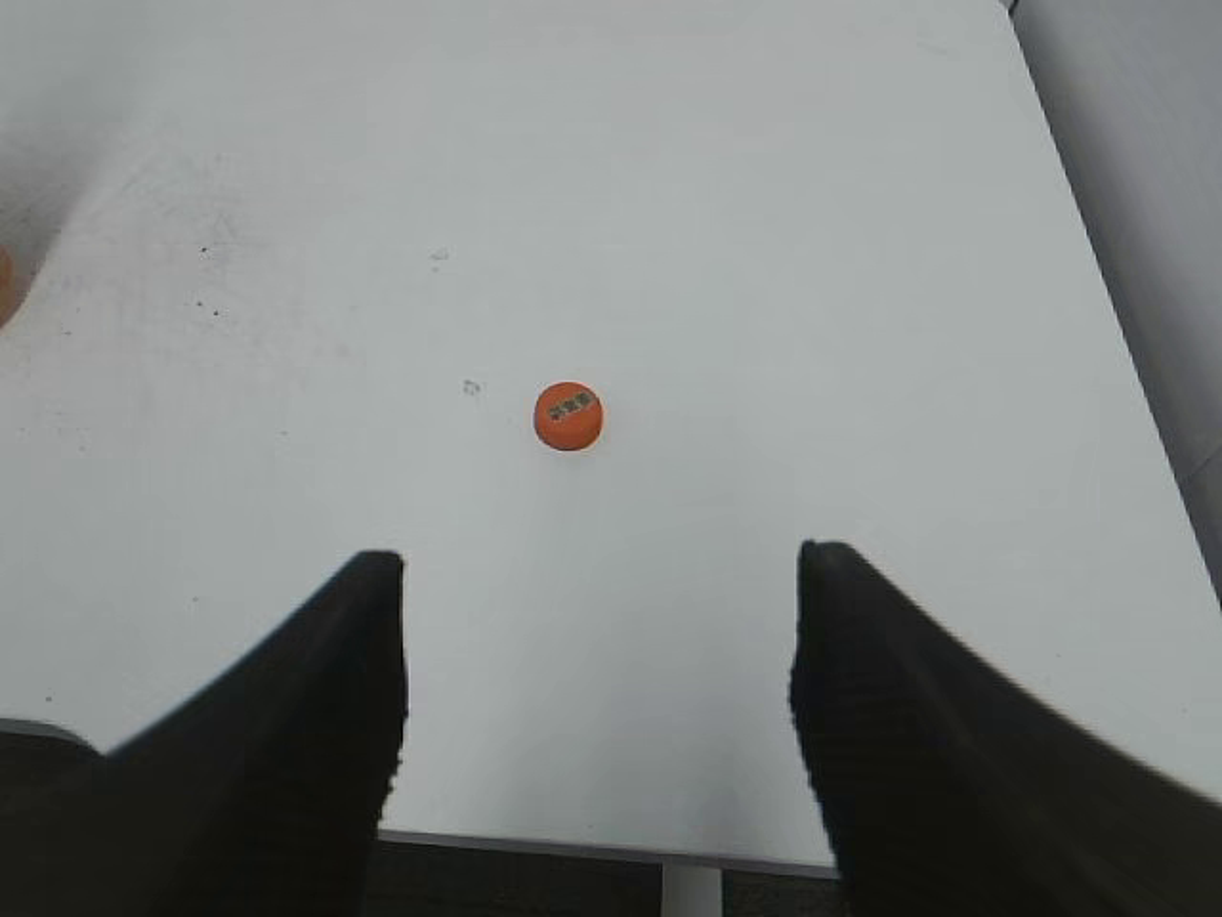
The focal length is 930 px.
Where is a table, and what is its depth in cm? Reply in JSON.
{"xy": [802, 287], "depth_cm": 46.8}
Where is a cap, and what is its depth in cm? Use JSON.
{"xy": [569, 413], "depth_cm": 39.5}
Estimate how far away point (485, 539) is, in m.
0.369
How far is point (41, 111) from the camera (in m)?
0.493
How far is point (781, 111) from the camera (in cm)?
55.1
